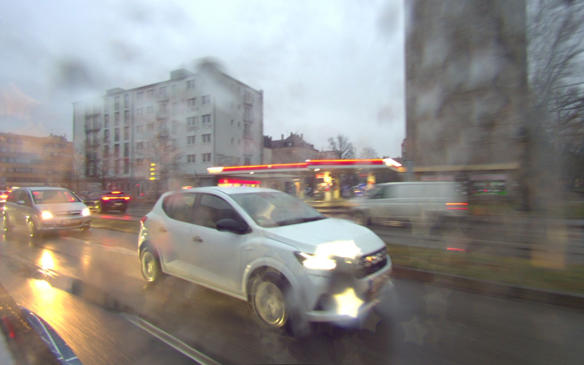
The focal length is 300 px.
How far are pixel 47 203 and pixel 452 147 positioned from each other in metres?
39.2

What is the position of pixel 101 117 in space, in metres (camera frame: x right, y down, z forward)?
(-34.42, -11.49, 56.17)

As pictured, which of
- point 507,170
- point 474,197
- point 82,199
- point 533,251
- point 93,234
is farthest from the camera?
point 507,170

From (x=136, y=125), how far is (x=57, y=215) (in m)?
45.8

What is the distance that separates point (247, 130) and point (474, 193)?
42.4m

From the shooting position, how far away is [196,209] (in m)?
4.37

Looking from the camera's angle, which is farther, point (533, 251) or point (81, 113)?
point (81, 113)

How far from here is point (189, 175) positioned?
150 feet

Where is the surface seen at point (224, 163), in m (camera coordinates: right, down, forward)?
(-9.41, -2.57, 45.23)

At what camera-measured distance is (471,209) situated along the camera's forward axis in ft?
39.0

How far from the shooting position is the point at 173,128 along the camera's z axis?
47.6 m

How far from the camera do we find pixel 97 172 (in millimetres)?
56351

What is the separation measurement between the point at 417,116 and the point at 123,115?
47883 millimetres

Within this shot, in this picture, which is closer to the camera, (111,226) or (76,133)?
(111,226)

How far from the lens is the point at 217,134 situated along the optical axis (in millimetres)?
44160

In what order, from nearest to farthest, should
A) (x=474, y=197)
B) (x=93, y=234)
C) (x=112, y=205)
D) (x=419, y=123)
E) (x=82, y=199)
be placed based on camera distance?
(x=93, y=234) → (x=82, y=199) → (x=474, y=197) → (x=112, y=205) → (x=419, y=123)

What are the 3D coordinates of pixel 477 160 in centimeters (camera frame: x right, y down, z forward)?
(2246, -246, 3584)

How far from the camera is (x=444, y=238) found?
12.3m

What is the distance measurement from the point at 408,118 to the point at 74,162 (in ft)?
201

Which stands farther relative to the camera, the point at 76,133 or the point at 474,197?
the point at 76,133

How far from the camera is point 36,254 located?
993 cm

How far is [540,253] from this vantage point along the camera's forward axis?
684 inches

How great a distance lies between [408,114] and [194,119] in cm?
3023
